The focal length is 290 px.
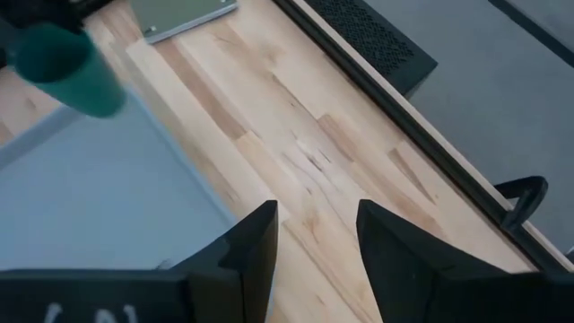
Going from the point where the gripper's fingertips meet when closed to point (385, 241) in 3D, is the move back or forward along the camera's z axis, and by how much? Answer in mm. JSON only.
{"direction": "back", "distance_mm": 31}

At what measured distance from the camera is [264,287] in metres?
0.08

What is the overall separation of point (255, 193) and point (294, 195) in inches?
2.45

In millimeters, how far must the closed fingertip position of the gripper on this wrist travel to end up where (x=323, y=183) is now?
357

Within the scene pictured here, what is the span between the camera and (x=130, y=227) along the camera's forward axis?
44.4cm

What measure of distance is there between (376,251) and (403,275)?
0.051 feet

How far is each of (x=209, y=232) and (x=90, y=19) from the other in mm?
480

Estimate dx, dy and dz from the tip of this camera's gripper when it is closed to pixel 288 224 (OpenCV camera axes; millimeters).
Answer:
(-14, 77, 337)

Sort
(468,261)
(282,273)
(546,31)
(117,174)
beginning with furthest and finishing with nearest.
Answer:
(546,31) → (117,174) → (282,273) → (468,261)

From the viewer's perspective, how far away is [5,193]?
0.46 m

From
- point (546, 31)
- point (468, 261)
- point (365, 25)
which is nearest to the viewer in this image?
point (468, 261)

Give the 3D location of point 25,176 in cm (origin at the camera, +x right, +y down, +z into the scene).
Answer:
(-43.2, 2.3, 46.9)

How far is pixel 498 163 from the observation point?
53.40 inches

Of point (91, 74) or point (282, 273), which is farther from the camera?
point (282, 273)

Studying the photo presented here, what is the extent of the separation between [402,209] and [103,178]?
47.9cm

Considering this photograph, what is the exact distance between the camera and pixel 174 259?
43.1 centimetres

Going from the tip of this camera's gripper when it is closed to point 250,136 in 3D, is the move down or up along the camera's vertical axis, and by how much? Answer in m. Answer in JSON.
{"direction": "up", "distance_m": 0.061}

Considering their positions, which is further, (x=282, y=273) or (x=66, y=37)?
(x=282, y=273)

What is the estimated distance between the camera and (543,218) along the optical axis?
1289 mm

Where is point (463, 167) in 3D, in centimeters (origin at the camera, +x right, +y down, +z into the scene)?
(27.2, 0.8, 45.4)

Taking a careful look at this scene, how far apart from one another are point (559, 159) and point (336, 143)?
4.896 ft

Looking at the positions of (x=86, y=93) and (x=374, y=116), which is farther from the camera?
(x=374, y=116)

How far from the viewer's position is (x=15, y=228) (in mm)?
446

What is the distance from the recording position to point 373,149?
0.48 metres

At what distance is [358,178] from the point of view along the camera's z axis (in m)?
0.47

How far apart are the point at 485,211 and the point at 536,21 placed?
1719mm

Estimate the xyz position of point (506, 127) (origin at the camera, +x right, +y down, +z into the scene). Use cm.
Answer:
(105.4, -16.9, 140.5)
